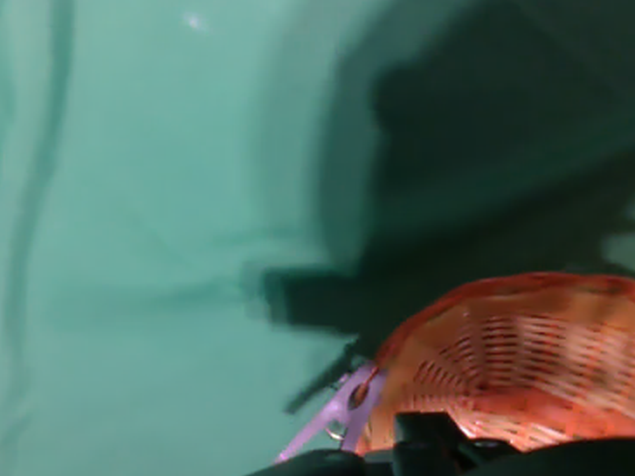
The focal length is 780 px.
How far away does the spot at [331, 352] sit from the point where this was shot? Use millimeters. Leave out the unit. 356
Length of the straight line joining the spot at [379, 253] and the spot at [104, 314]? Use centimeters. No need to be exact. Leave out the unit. 12
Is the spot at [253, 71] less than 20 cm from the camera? No
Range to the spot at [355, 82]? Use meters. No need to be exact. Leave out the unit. 0.33
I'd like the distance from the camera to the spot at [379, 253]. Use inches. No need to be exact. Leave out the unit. 14
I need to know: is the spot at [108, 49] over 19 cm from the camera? Yes
